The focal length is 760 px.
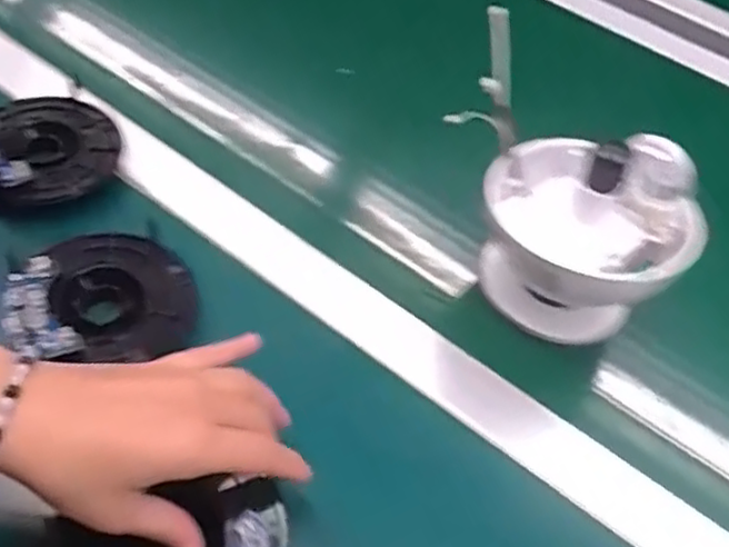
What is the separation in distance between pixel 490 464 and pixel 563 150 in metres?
0.195

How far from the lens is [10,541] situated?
366 millimetres

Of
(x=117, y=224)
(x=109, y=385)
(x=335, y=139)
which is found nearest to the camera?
(x=109, y=385)

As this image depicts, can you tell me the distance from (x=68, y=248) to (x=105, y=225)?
28 mm

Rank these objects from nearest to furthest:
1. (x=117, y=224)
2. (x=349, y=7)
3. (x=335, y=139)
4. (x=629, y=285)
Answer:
(x=629, y=285), (x=117, y=224), (x=349, y=7), (x=335, y=139)

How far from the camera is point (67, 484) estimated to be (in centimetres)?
28.8

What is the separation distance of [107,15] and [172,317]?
2.249 ft

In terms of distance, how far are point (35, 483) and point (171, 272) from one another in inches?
6.84

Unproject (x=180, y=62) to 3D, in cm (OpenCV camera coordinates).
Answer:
(-27.0, -30.9, 110.6)

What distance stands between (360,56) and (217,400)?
951 millimetres

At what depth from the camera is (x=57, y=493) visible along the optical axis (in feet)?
0.945

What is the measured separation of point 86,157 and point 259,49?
69.9 centimetres

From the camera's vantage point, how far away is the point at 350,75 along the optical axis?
1.244 m

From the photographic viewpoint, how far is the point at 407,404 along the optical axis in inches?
17.07

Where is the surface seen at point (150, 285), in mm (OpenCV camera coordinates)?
(-123, 7, 433)

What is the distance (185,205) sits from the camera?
1.650ft

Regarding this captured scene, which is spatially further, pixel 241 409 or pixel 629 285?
pixel 629 285

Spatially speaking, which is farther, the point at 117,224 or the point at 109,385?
the point at 117,224

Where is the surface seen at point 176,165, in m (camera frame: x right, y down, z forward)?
(-0.126, -0.072, 0.503)

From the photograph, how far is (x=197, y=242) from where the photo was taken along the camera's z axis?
0.480m

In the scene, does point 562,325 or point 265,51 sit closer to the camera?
point 562,325

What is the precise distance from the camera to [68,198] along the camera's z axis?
468mm

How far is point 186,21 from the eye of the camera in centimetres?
101.9
